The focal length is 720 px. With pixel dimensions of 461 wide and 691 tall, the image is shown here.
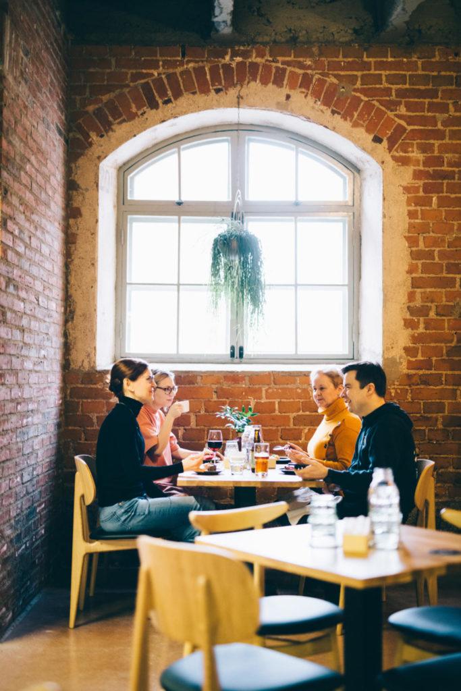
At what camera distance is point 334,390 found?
14.0 ft

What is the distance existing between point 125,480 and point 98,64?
2.90m

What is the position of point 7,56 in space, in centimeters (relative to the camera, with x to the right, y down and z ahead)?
(-110, -142, 352)

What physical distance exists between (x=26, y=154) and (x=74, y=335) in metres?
1.33

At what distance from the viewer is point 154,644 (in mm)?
3426

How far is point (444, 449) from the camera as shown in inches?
188

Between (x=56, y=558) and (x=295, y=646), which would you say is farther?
(x=56, y=558)

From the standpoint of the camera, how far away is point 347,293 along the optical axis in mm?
5270

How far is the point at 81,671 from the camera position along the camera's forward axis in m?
3.12

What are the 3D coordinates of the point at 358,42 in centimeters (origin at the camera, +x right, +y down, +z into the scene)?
(89, -209, 494)

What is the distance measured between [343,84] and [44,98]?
2035 mm

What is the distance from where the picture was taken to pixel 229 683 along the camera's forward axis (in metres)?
1.87

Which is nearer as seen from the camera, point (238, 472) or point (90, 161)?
point (238, 472)

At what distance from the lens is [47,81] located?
434 cm

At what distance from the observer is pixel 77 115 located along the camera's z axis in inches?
192

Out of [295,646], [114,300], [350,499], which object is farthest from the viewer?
[114,300]

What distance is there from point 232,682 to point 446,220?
12.3 ft

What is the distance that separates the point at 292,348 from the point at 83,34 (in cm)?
262

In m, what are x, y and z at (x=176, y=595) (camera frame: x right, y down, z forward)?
(-0.14, 0.63, 1.81)

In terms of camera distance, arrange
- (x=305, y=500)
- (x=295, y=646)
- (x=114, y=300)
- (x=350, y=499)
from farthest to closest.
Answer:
1. (x=114, y=300)
2. (x=305, y=500)
3. (x=350, y=499)
4. (x=295, y=646)

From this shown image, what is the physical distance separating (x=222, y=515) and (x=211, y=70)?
11.0 ft

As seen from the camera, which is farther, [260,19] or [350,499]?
[260,19]

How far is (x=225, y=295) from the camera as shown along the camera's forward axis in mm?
5023
